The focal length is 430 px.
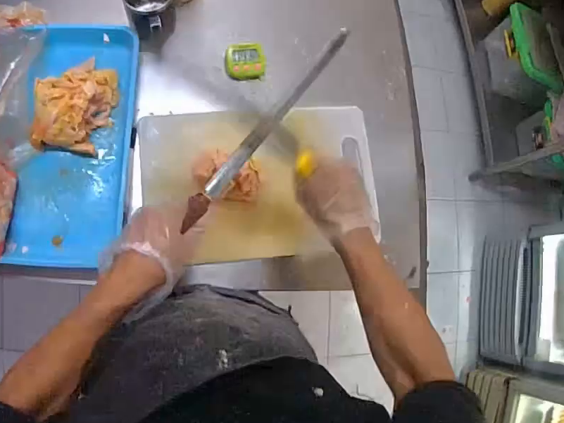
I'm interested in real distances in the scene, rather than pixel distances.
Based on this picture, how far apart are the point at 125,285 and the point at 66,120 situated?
33.3cm

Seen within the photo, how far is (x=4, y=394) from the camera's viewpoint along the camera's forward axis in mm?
359

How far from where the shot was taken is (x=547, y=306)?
1.40m

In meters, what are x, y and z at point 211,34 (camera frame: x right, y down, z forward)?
(-0.121, -0.322, 0.735)

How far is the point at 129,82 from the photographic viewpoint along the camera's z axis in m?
0.65

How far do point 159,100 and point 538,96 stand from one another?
60.69 inches

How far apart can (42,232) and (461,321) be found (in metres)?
1.62

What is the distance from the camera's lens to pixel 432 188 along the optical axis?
1.79 meters

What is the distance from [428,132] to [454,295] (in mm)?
702

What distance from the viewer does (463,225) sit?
1.73m

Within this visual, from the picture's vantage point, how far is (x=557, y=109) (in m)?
1.47

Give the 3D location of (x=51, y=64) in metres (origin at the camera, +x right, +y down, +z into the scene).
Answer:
(-0.378, -0.247, 0.615)

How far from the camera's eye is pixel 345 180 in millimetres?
523

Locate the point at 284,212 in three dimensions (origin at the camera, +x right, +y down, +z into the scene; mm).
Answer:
(4, 1, 668)

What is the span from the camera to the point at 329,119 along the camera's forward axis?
745 millimetres

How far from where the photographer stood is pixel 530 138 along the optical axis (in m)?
1.53
